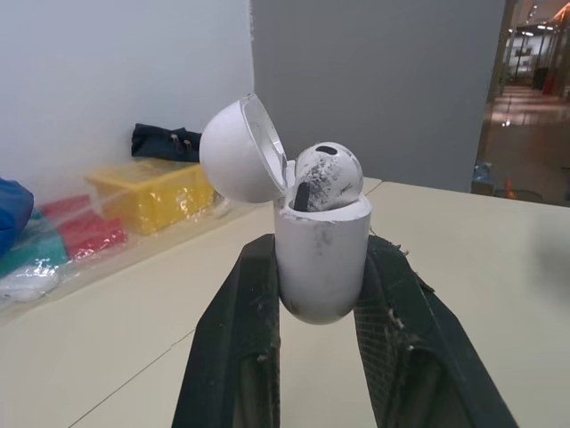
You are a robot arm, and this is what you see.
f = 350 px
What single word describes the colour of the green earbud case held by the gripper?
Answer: White
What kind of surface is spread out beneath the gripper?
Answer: A pale, cream-coloured tabletop
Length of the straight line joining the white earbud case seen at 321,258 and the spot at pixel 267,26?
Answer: Approx. 89.6 cm
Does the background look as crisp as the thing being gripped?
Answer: No, it's a bit softer
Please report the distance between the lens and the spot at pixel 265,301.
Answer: Approx. 6.5 cm
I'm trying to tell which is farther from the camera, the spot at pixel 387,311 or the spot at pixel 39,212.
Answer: The spot at pixel 39,212
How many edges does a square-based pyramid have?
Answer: Eight edges
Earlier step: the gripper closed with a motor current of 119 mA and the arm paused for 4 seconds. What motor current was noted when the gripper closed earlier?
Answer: The motor current was 119 mA when the gripper closed.
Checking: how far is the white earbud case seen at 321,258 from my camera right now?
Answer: Approx. 6.9 cm
